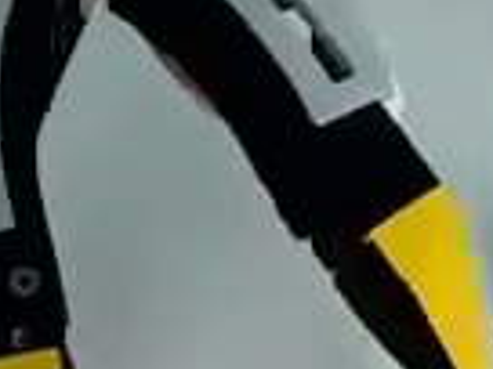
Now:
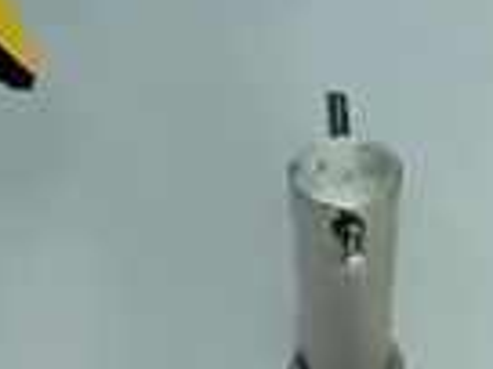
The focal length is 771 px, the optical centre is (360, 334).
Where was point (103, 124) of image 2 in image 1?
hidden
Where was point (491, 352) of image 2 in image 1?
out of view
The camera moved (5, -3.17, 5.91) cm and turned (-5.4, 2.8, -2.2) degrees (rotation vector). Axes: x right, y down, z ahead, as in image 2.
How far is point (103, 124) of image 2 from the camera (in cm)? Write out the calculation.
In image 1: hidden, so can't triangulate
Depth ≈ 24.6 cm
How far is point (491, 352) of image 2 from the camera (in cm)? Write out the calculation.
In image 1: out of view, so can't triangulate
Depth ≈ 18.8 cm
